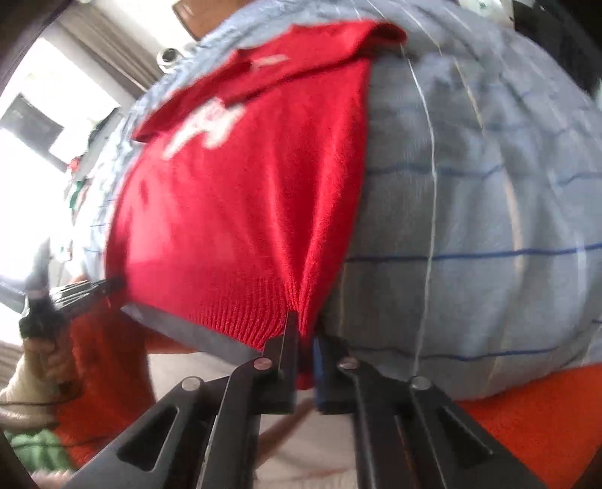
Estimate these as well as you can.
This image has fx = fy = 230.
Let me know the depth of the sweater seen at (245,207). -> 15.1 cm.
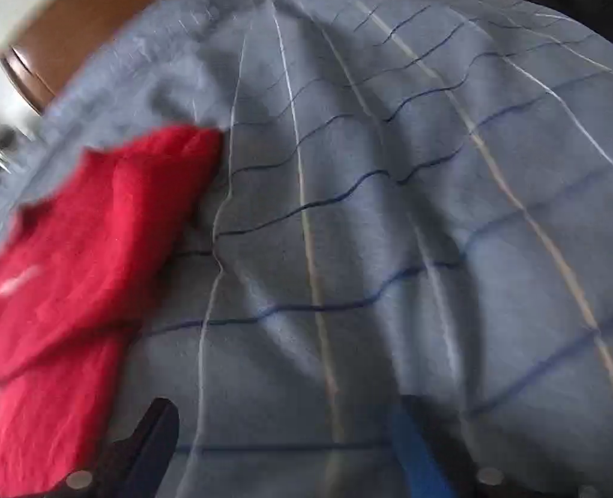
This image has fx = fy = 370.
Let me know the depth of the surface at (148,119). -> 36.6 cm.
